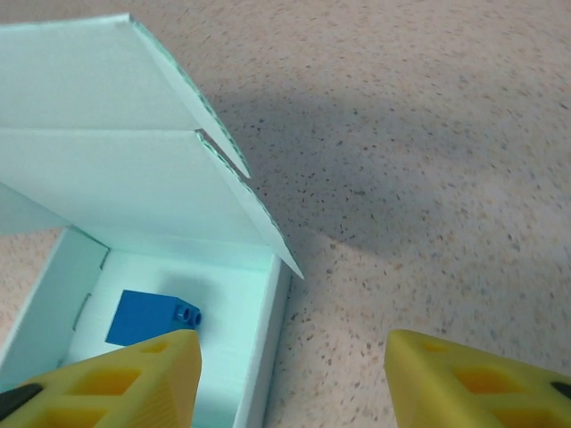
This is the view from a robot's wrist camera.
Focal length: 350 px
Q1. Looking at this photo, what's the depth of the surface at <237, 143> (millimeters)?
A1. 291 millimeters

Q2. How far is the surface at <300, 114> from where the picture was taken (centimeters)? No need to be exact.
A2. 29 centimeters

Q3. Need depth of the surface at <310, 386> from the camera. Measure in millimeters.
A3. 200 millimeters

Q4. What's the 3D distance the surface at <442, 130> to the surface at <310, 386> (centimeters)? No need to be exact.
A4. 20 centimeters

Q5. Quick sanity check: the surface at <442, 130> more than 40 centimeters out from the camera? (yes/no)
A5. No

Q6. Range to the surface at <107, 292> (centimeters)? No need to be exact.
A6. 25 centimeters

